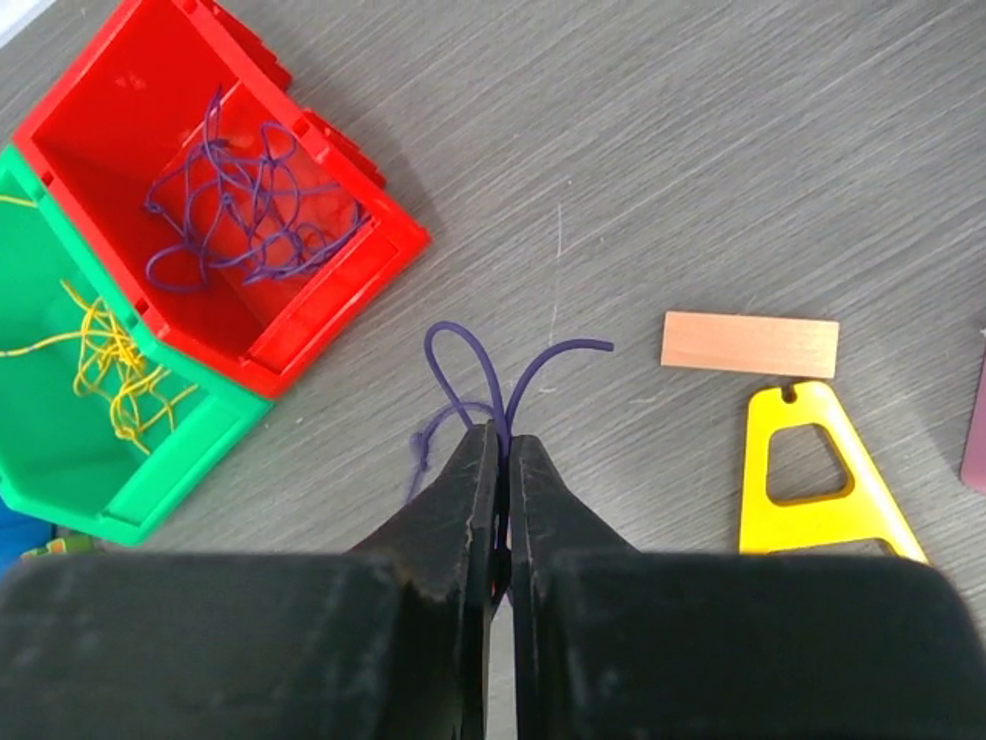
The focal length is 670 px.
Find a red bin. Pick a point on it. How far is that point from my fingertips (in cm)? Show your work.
Where the fingertips would meet: pixel (503, 447), depth ≈ 14.9 cm
Red bin: pixel (370, 247), depth ≈ 32.0 cm
Forward = object depth − fingertip depth = 32.0 − 14.9 = 17.1 cm
Right of the fingertips ≈ -6.7 cm
Down from the fingertips ≈ -7.7 cm
Straight-line distance = √(forward² + right² + down²) = √(17.1² + (-6.7)² + (-7.7)²) = 19.9 cm
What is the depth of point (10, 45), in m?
0.44
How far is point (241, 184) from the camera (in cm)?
38.2
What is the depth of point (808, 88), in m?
0.31
